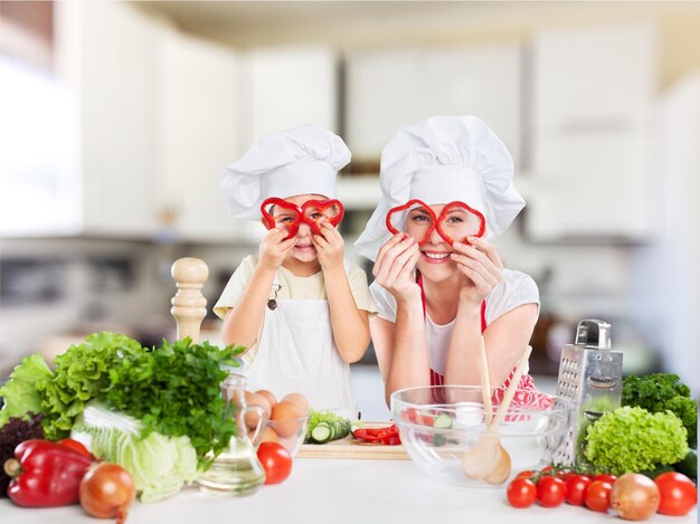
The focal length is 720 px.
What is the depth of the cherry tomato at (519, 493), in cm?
78.5
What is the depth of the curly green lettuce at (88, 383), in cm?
87.9
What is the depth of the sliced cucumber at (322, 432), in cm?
98.1
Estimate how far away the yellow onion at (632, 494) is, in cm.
75.3
